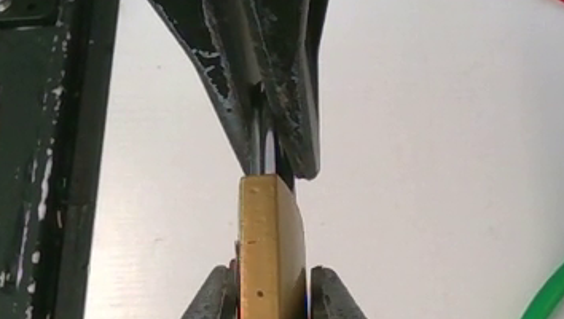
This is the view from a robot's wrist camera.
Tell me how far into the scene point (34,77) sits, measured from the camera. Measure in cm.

That's 45.1cm.

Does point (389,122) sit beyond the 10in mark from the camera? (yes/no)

yes

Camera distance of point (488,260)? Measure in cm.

37.6cm, roughly.

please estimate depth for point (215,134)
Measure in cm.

42.4cm.

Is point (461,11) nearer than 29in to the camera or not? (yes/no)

yes

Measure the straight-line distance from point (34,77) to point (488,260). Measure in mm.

Close to 305mm.

